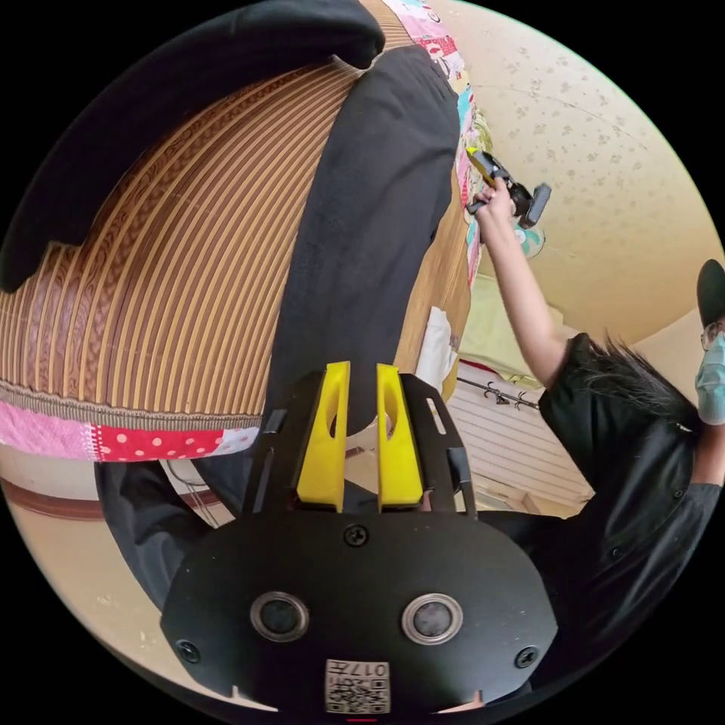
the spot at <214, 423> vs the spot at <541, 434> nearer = spot at <214, 423>
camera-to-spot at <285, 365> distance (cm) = 22.1
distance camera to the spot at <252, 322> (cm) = 17.3
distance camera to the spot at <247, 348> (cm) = 17.7
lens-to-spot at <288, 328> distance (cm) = 20.7
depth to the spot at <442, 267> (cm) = 59.8
